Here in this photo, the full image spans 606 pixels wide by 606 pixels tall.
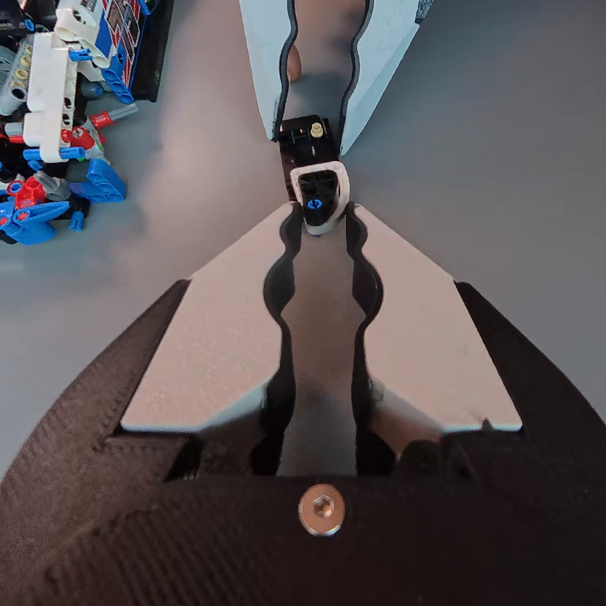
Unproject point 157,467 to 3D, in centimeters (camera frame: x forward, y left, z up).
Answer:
(6.4, 2.1, -2.4)

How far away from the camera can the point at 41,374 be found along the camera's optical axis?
0.558 ft

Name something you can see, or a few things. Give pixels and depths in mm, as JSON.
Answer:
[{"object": "black block", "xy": [308, 137], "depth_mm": 181}]

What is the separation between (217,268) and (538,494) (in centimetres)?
7.9

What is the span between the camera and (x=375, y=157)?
184 millimetres

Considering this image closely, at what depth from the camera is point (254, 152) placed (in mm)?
192

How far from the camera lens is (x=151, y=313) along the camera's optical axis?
0.293ft

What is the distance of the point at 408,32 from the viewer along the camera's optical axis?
0.14 meters

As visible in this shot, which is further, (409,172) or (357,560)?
(409,172)

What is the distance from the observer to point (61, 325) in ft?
0.57

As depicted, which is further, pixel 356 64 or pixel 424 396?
pixel 356 64

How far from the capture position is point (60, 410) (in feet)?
0.24

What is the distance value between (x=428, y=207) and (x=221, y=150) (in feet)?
0.36

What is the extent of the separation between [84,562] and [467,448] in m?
0.05

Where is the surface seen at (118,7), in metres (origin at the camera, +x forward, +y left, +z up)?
(0.189, 0.097, 0.157)

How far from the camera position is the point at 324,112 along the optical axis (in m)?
0.20
